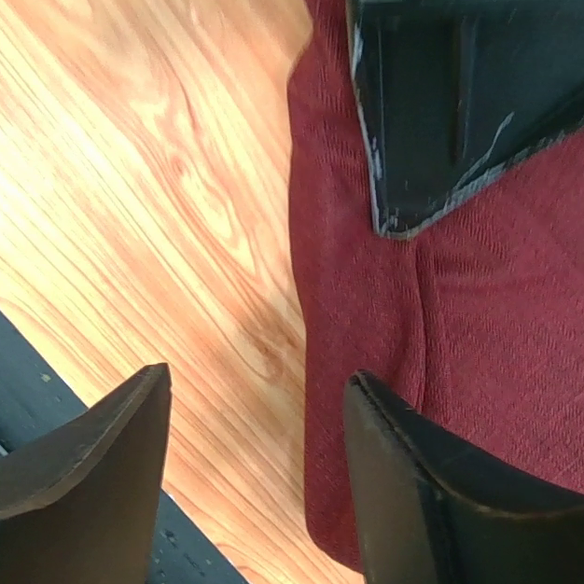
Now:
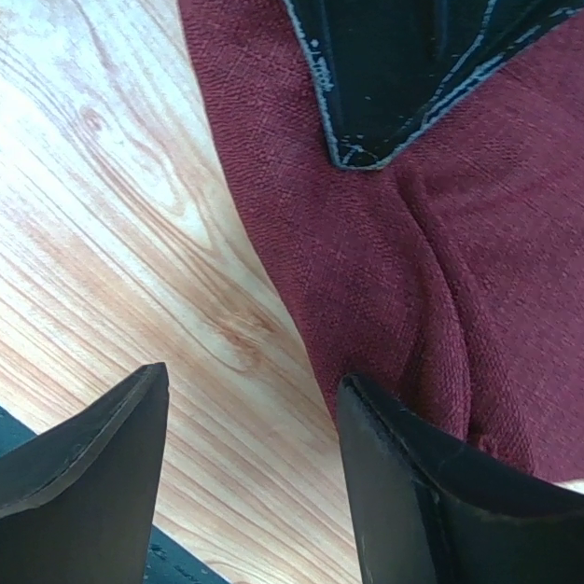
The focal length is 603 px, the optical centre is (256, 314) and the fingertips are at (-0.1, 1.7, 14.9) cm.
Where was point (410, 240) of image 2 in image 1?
[408, 301]
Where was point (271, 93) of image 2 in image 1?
[338, 166]
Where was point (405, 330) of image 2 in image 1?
[382, 366]
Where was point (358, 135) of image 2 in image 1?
[396, 208]
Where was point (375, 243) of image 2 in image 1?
[382, 295]
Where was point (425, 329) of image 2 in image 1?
[397, 370]
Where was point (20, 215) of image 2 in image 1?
[110, 230]
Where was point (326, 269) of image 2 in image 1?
[344, 300]
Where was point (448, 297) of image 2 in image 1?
[421, 350]
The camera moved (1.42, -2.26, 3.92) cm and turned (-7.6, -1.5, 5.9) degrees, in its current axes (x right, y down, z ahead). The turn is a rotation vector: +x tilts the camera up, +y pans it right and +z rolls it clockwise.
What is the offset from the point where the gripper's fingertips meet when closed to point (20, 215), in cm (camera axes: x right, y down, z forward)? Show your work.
Match in image 1: (110, 230)
Lens distortion: small
Without the rotation = (110, 230) rotated by (7.6, 1.5, -5.9) degrees = (111, 163)
Shift in x = 111 - 20 = 91 px
Pixels from centre = 111 - 256 = -145 px
Depth = (focal length * move right - pixels from centre * move ahead) / shift = (603 * 1.42 - (-145) * 3.92) / 91 = (856.26 - (-568.4)) / 91 = 1424.66 / 91 = 15.7 cm
Right of the camera = (x - centre x) * depth / focal length = (20 - 256) * 15.7 / 603 = -6.1 cm
Down from the camera = (y - centre y) * depth / focal length = (215 - 314) * 15.7 / 603 = -2.6 cm
From the fingertips = (right, down, depth) - fingertips = (-6.1, -2.6, 15.7) - (-0.1, 1.7, 14.9) = (-6.0, -4.3, 0.8) cm
Would the fingertips close on that exact spot? no
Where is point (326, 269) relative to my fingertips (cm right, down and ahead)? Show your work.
Match in image 1: (344, 300)
Lens distortion: small
Without the rotation = (344, 300) rotated by (7.6, 1.5, -5.9) degrees = (355, 209)
Shift in y = 209 - 269 = -60 px
Pixels from centre = 209 - 314 = -105 px
Depth = (focal length * move down - pixels from centre * move ahead) / shift = (603 * (-2.26) - (-105) * 3.92) / (-60) = (-1362.78 - (-411.6)) / (-60) = -951.18 / (-60) = 15.9 cm
Right of the camera = (x - centre x) * depth / focal length = (326 - 256) * 15.9 / 603 = 1.8 cm
Down from the camera = (y - centre y) * depth / focal length = (269 - 314) * 15.9 / 603 = -1.2 cm
From the fingertips = (right, down, depth) - fingertips = (1.8, -1.2, 15.9) - (-0.1, 1.7, 14.9) = (1.9, -2.9, 1.0) cm
Would the fingertips close on that exact spot? no
